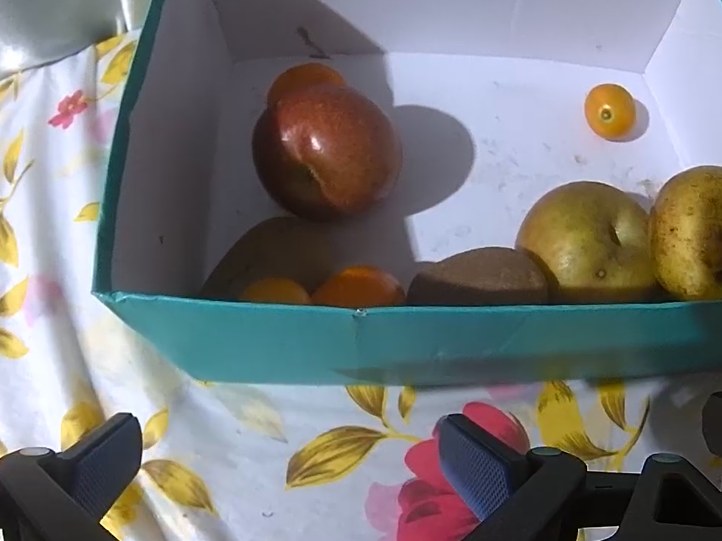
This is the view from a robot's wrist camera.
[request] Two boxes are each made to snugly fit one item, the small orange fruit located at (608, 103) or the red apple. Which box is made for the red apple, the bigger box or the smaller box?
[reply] the bigger box
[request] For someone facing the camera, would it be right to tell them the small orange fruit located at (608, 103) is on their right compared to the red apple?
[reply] no
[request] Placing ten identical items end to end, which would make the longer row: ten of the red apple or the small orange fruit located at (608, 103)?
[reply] the red apple
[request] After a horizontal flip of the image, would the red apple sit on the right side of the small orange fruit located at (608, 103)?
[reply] yes
